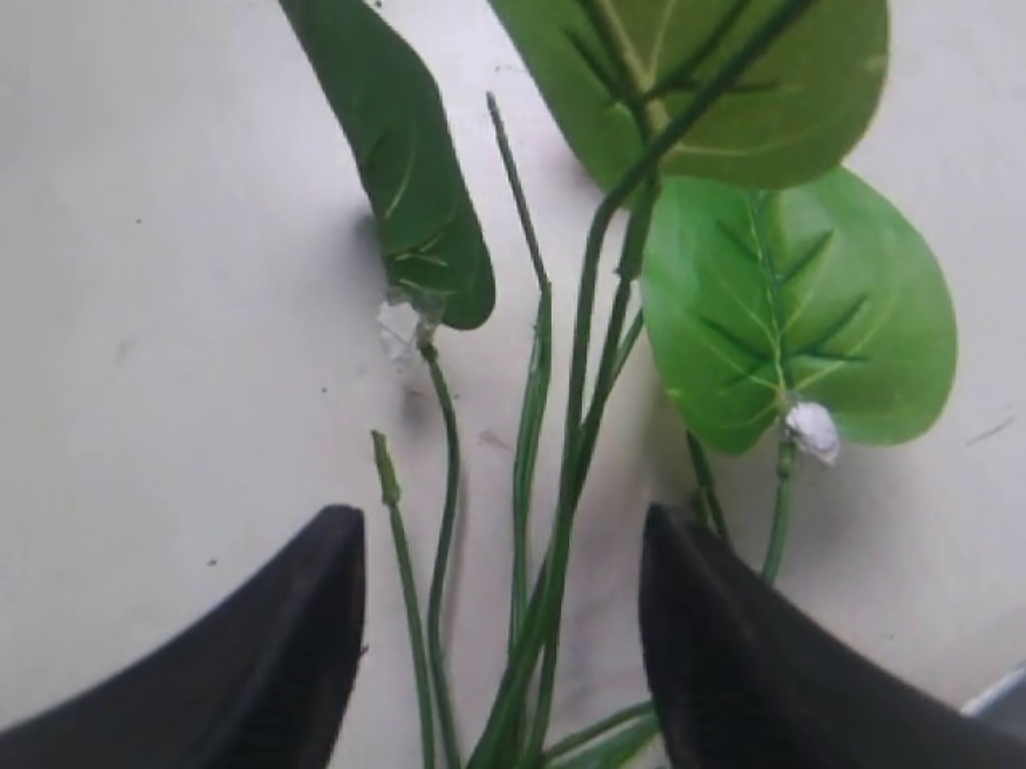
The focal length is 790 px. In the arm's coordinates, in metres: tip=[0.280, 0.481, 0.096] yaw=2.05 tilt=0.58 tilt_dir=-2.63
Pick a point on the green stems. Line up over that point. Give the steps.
Green stems: pixel (553, 527)
Going straight down, the gripper lands at: (507, 545)
Offset right in the image ~ 0.013 m
Offset up in the image ~ 0.004 m
Image right, in the arm's axes = (cos(yaw), sin(yaw)) = (cos(2.05), sin(2.05)) = (-0.461, 0.887)
Image up, in the arm's axes = (-sin(yaw), cos(yaw)) = (-0.887, -0.461)
Move = offset right * image right + offset up * image up = 0.013 * (-0.461, 0.887) + 0.004 * (-0.887, -0.461) = (-0.010, 0.010) m
Target = tip + move = (0.280, 0.481) + (-0.010, 0.010) = (0.270, 0.491) m
Distance to move = sqrt((-0.010)**2 + 0.010**2) = 0.014 m
Lined up before moving (within 0.02 m)? 0.014 < 0.02, so yes
